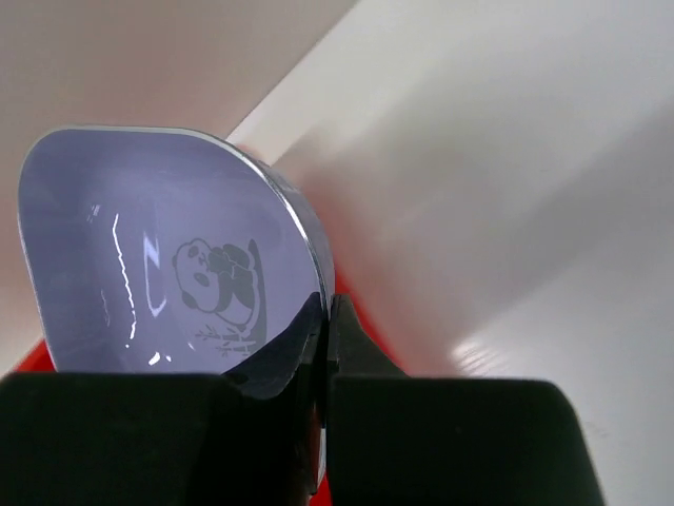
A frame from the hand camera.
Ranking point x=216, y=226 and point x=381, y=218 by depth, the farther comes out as point x=381, y=218.
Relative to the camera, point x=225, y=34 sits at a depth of 29.9cm.
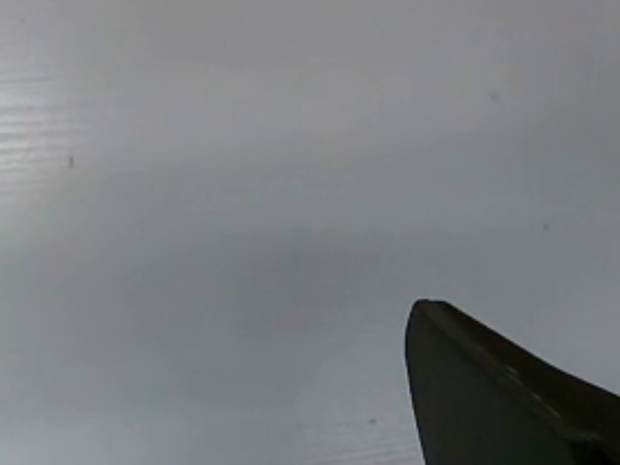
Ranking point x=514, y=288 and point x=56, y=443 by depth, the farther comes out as point x=514, y=288.
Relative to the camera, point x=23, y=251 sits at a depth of 33.7cm.
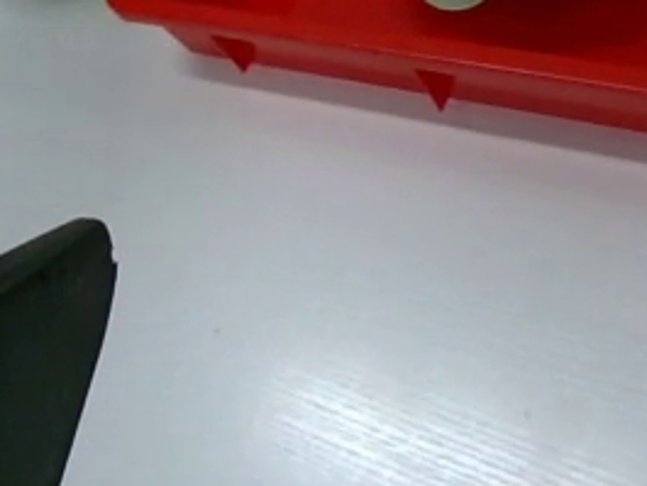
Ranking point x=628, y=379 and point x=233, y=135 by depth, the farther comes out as point x=233, y=135.
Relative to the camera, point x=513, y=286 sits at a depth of 48.6cm.
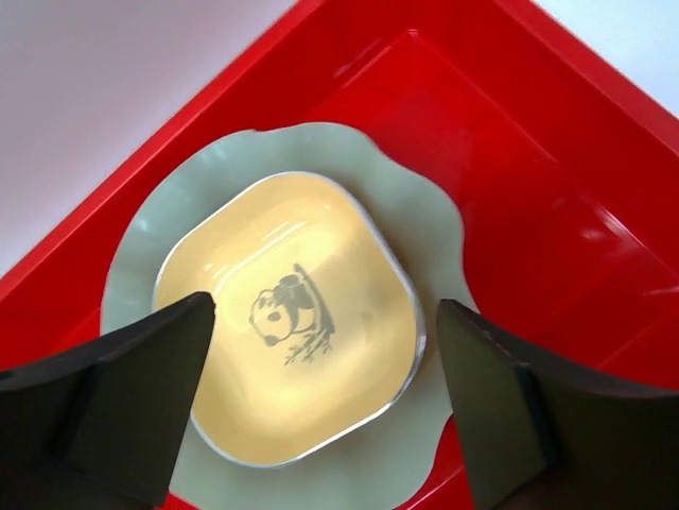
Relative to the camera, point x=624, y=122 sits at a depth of 20.3cm.
